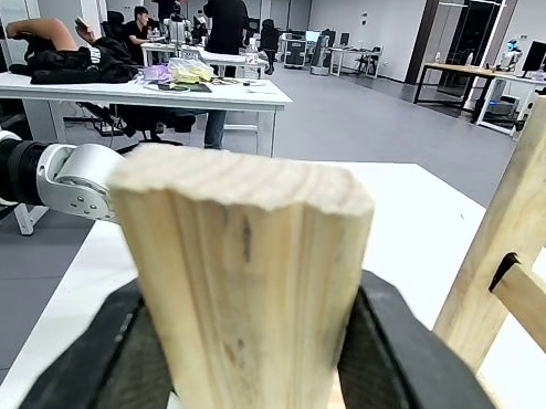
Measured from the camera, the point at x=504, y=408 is 0.26 m away.
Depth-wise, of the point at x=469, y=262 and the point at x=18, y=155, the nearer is the point at x=469, y=262.
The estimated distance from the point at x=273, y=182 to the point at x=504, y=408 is 0.31 m.
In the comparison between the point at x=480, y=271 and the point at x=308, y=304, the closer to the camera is the point at x=308, y=304.
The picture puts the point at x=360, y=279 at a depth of 0.07 m.
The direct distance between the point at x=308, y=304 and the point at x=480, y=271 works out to 0.18 m.
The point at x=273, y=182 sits 0.07 m from the camera.
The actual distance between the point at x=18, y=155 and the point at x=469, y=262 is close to 0.37 m.
